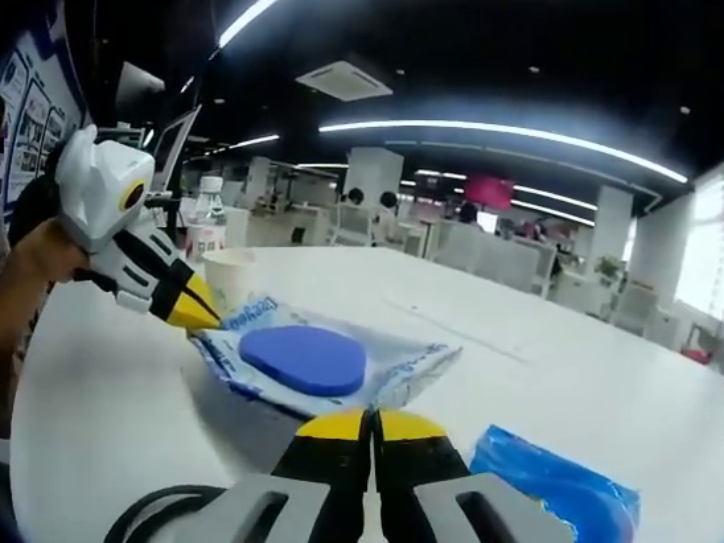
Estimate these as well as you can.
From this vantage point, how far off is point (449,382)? About 0.280 metres.
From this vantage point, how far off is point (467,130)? About 3.693 metres.
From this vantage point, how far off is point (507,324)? About 0.498 metres.
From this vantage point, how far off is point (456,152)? About 4.366 metres.
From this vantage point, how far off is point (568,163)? About 3.554 metres.
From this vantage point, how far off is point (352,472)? About 0.063 metres.
